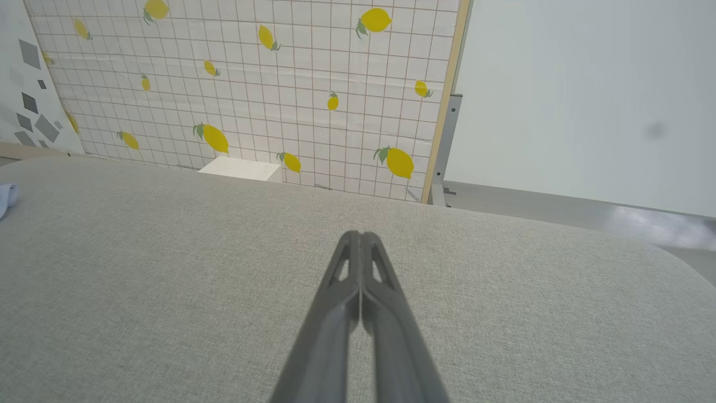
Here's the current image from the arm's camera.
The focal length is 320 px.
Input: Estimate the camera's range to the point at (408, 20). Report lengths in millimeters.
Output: 750 mm.
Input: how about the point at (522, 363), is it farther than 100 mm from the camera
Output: Yes.
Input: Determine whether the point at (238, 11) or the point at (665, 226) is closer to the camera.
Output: The point at (238, 11).
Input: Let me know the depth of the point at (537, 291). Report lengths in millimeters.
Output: 308 mm.
